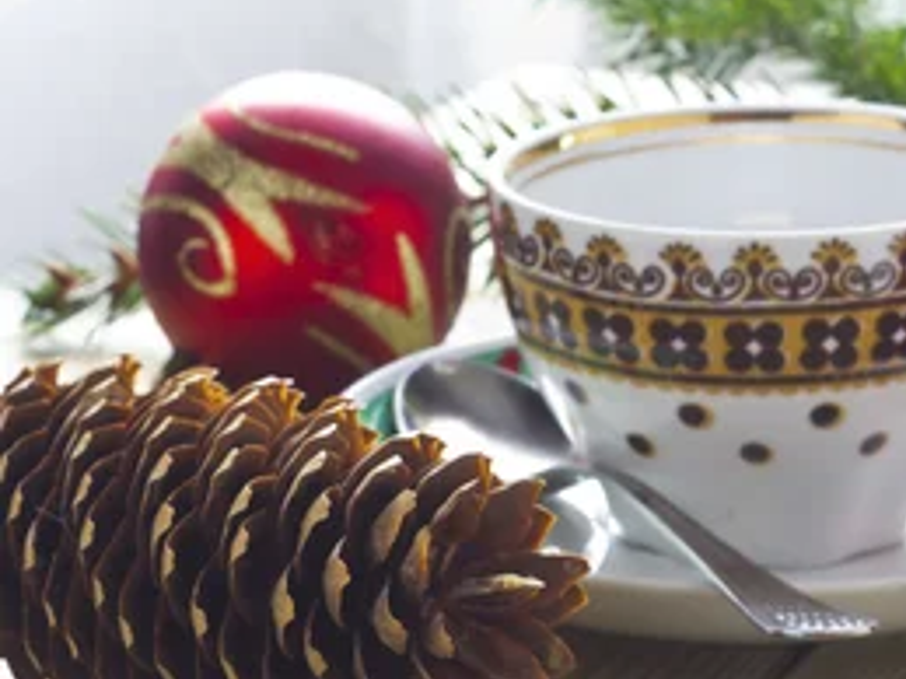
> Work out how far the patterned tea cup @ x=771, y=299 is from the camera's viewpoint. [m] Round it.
The camera is 0.62 m from the patterned tea cup @ x=771, y=299.
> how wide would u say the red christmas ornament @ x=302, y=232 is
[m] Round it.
Around 0.06 m, I'd say.
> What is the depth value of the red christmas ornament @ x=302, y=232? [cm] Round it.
The red christmas ornament @ x=302, y=232 sits about 71 cm away.
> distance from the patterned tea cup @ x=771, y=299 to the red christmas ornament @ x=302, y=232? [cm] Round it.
roughly 12 cm
